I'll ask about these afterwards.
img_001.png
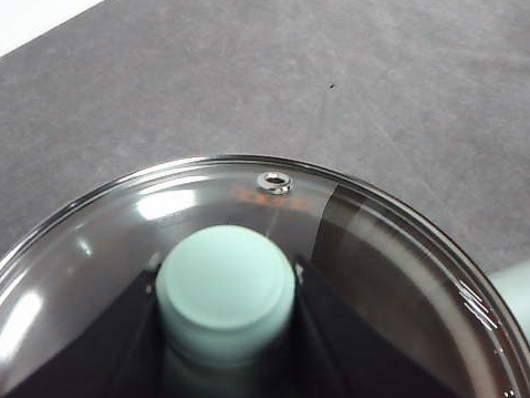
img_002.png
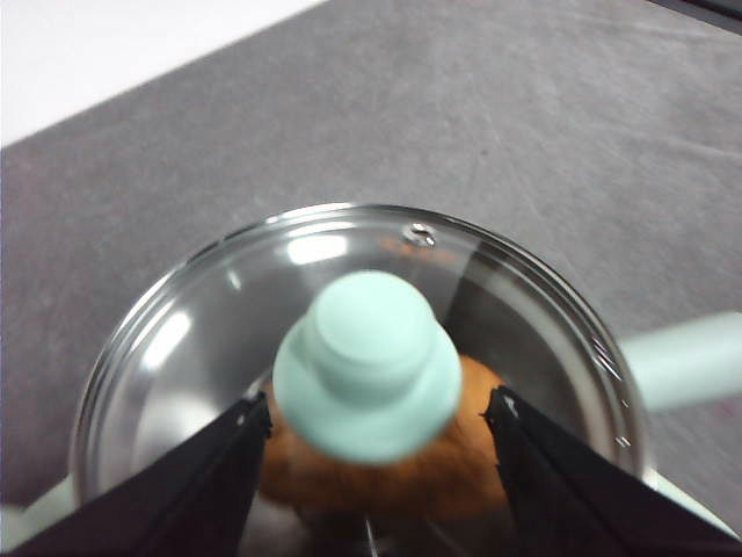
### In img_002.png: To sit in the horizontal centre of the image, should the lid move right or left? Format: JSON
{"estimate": "right"}

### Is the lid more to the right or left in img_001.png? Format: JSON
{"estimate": "right"}

